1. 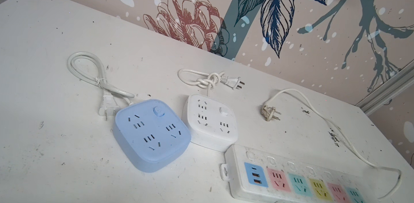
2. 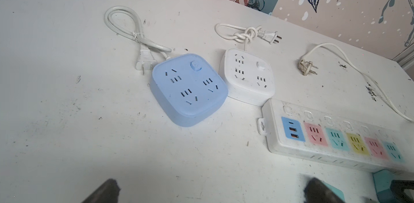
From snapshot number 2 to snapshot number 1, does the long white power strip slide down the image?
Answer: yes
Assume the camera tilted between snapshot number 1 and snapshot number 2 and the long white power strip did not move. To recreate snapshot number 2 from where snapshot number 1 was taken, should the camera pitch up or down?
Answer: down
